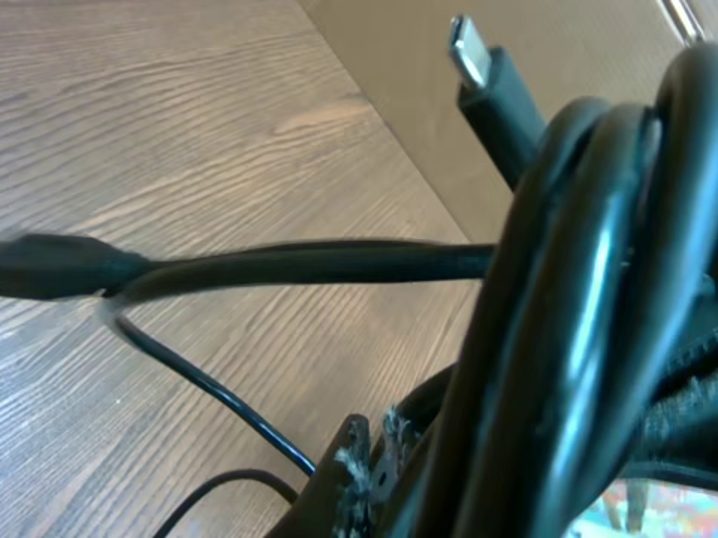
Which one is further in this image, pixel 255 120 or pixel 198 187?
pixel 255 120

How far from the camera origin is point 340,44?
2.665ft

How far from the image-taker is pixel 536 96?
2.308 ft

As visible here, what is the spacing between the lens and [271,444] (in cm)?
47.1

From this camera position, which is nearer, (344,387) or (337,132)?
(344,387)

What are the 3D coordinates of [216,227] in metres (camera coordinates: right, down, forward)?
(-0.150, -0.043, 0.527)

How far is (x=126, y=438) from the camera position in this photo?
0.392 metres

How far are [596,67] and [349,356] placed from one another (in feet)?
1.692

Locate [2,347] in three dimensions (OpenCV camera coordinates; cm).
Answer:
(-25.5, 5.6, 36.4)

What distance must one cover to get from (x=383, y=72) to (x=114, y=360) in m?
0.609

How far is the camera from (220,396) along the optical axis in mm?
453

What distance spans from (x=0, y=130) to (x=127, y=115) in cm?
11.4

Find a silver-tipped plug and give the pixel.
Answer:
[474,54]

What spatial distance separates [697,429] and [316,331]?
46.6 cm

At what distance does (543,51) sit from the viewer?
2.199 feet

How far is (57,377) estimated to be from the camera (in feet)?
1.243

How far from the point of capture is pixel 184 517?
0.397m

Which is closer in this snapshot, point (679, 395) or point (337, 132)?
point (679, 395)
